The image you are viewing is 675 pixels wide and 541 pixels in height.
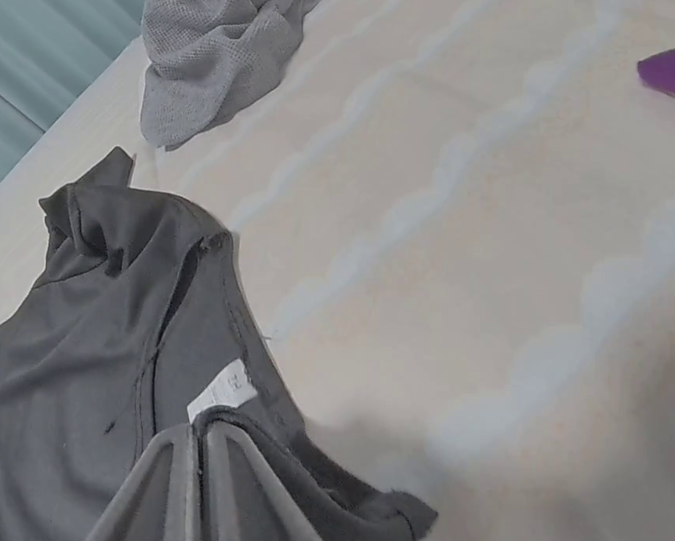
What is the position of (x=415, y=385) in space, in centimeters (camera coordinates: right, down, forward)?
(2.5, 3.5, 13.1)

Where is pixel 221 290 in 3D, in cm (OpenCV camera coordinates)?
(-5.4, 1.0, 19.0)

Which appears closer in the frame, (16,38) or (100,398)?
(100,398)

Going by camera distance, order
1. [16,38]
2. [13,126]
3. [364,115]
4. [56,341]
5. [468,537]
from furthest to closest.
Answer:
1. [13,126]
2. [16,38]
3. [56,341]
4. [364,115]
5. [468,537]

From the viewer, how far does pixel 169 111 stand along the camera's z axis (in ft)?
1.00

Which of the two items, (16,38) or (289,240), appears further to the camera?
(16,38)

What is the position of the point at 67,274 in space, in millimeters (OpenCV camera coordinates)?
(-213, 8, 277)

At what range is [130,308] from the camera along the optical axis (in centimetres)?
20.7

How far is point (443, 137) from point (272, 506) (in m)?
0.16

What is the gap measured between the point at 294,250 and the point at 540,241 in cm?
10.0

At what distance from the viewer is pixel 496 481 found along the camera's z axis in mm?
106

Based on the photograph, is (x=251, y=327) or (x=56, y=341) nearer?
(x=251, y=327)

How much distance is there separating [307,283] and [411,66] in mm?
133

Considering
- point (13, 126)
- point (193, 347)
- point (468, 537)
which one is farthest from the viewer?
point (13, 126)

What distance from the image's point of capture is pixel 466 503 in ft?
0.35

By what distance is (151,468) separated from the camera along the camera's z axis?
73 mm

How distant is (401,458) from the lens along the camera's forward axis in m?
0.12

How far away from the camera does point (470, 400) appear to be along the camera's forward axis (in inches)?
4.76

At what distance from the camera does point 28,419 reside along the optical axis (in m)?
0.21

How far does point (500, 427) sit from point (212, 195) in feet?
0.66

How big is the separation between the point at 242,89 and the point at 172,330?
0.18 meters

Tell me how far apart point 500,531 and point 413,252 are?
0.09m

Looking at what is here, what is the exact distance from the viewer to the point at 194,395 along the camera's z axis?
16.4 centimetres
